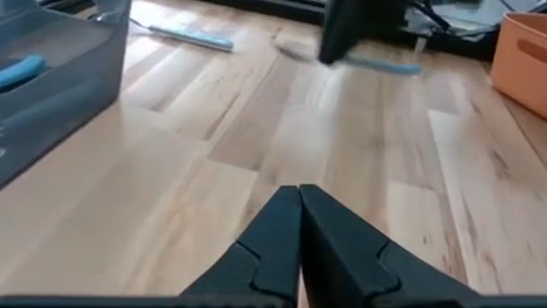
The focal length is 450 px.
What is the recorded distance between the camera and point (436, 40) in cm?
59.9

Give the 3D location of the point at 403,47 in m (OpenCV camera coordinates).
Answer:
(0.174, -0.143, 0.595)

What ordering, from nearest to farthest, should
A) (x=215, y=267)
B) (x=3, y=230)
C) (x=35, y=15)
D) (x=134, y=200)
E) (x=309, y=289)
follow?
(x=215, y=267), (x=309, y=289), (x=3, y=230), (x=134, y=200), (x=35, y=15)

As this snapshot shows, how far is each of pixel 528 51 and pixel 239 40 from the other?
0.310 meters

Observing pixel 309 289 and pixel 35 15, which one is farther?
pixel 35 15

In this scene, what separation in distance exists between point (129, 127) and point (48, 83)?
7.4 cm

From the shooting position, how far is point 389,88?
1.537 ft

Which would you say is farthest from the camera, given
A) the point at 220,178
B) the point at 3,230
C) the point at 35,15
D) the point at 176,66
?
the point at 176,66

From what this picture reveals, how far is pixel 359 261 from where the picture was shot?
6.8 centimetres

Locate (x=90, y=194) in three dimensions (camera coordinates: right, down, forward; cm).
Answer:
(-10.7, 2.4, 25.8)

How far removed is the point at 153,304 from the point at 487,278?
26.2 centimetres

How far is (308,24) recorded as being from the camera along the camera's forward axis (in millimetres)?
618

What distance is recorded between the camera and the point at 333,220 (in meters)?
0.084

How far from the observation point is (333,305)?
0.251ft

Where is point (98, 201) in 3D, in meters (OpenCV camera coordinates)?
(-0.101, 0.027, 0.255)

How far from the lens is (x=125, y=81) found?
38.6cm

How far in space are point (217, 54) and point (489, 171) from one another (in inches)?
11.25

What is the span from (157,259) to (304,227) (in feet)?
0.527

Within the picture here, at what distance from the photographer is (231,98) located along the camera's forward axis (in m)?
0.393

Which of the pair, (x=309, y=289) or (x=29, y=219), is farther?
(x=29, y=219)

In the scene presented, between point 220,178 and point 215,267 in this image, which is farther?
point 220,178

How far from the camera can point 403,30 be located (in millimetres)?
589

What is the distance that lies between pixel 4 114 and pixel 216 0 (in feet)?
1.491
